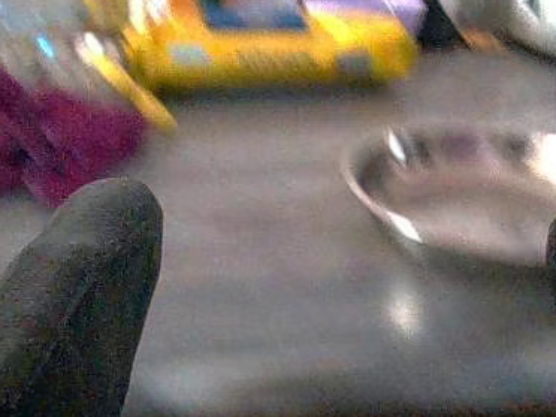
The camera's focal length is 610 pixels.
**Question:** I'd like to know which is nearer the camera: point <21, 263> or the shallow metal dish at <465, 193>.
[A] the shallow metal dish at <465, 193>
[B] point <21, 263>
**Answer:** B

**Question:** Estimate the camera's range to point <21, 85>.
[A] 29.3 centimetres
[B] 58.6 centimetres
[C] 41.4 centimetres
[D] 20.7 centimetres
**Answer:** C

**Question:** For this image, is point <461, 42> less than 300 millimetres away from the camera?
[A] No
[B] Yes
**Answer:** A

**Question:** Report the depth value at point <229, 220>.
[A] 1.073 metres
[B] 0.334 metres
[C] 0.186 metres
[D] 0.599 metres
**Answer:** B

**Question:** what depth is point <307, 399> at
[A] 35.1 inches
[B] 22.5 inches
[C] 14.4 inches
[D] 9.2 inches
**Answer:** D

